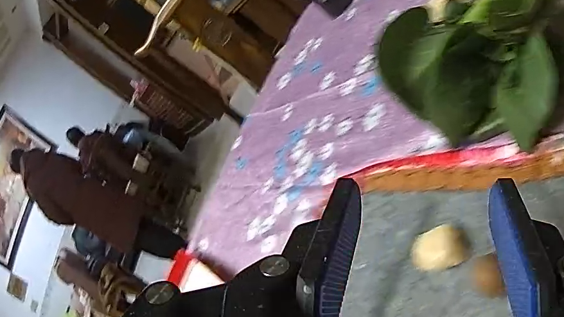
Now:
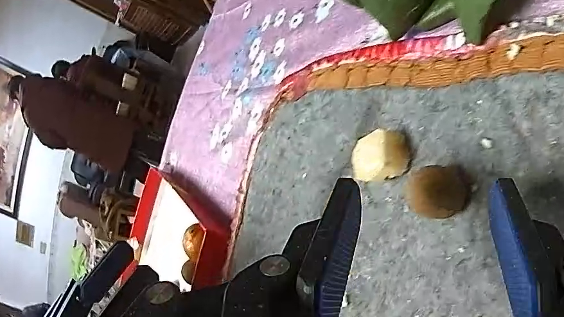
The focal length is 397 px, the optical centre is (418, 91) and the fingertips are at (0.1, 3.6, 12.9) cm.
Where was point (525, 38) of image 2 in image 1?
out of view
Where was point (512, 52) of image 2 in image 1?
[557, 159]
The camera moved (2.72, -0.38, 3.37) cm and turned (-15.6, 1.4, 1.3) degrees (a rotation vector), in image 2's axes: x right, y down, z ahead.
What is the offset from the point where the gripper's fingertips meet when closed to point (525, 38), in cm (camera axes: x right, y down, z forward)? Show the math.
Match in image 1: out of view, so can't triangulate
Estimated depth ≈ 16.2 cm
Right of the camera = (x − centre x) × depth ÷ focal length = (525 − 418) × 16.2 ÷ 397 = 4.4 cm
Down from the camera = (y − centre y) × depth ÷ focal length = (38 − 91) × 16.2 ÷ 397 = -2.2 cm
Offset = (right, down, depth) − fingertips = (4.4, -2.2, 16.2) − (0.1, 3.6, 12.9) = (4.3, -5.8, 3.3) cm
Is that point where the fingertips would close? no
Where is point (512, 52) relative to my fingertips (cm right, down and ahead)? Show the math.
Match in image 1: (557, 159)
Lens distortion: too large to triangulate
Estimated depth ≈ 16.2 cm
Right of the camera = (x − centre x) × depth ÷ focal length = (512 − 418) × 16.2 ÷ 397 = 3.8 cm
Down from the camera = (y − centre y) × depth ÷ focal length = (52 − 91) × 16.2 ÷ 397 = -1.6 cm
Offset = (right, down, depth) − fingertips = (3.8, -1.6, 16.2) − (0.1, 3.6, 12.9) = (3.7, -5.2, 3.3) cm
Is that point where the fingertips would close? no
